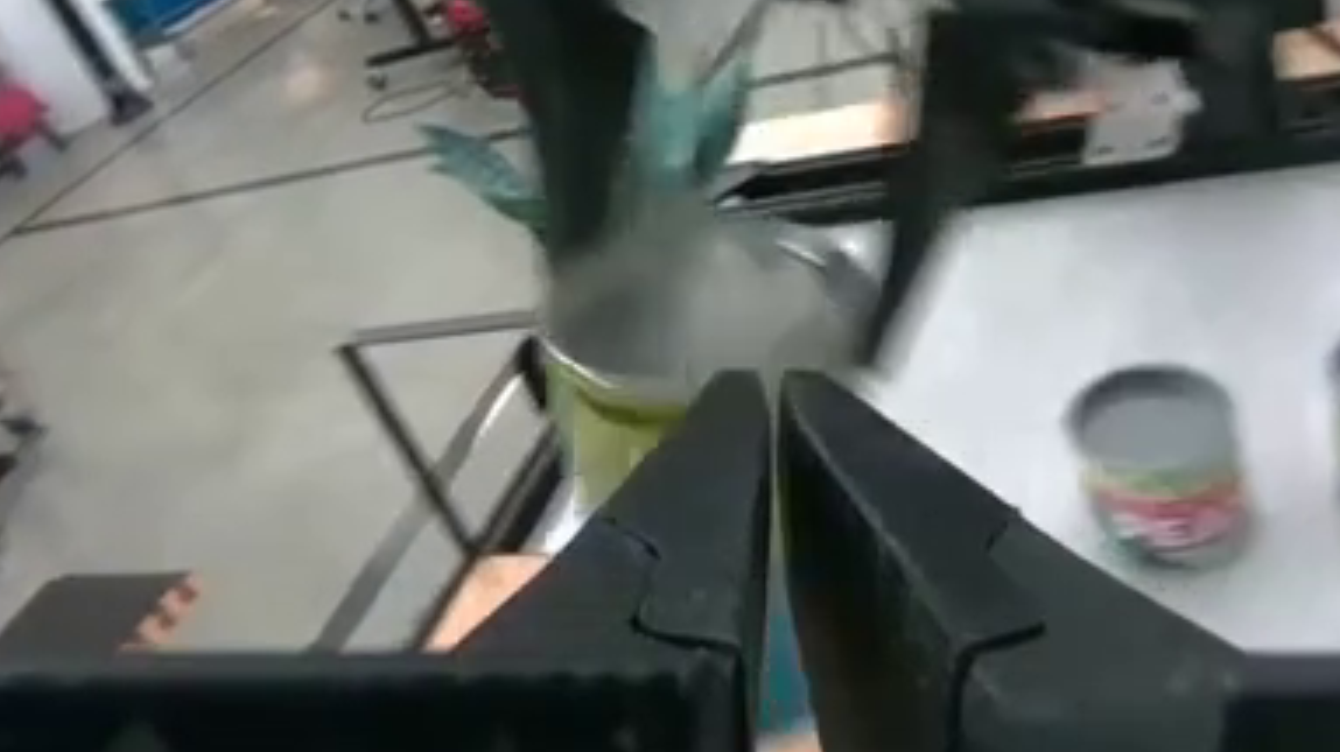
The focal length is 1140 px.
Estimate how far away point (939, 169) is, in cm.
22.0
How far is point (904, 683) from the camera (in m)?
0.066
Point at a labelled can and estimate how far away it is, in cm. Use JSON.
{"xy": [1152, 414], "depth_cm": 44.8}
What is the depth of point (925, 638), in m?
0.062
